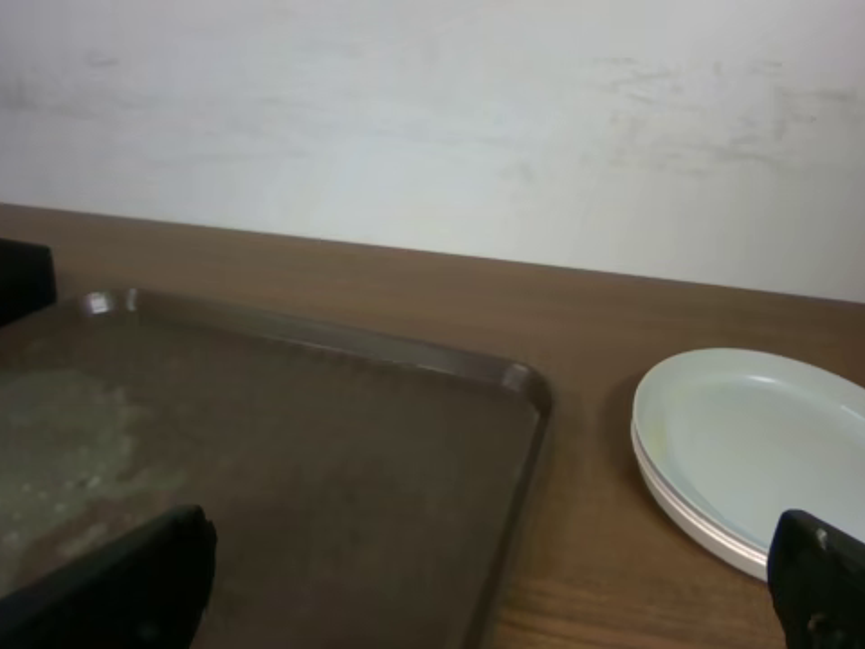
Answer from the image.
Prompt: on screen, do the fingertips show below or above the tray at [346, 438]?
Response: In the image, the fingertips are below the tray at [346, 438].

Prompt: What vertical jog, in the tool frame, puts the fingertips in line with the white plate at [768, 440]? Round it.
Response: Go 15cm down.

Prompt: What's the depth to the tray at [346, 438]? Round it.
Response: 37cm from the camera.

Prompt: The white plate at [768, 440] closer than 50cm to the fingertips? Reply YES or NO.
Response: YES

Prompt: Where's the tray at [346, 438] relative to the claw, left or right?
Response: left

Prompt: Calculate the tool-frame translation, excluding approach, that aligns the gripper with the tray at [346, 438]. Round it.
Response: The gripper should go 9cm left and 15cm down.

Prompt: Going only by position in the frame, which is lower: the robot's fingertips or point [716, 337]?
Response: The robot's fingertips are lower in the frame.

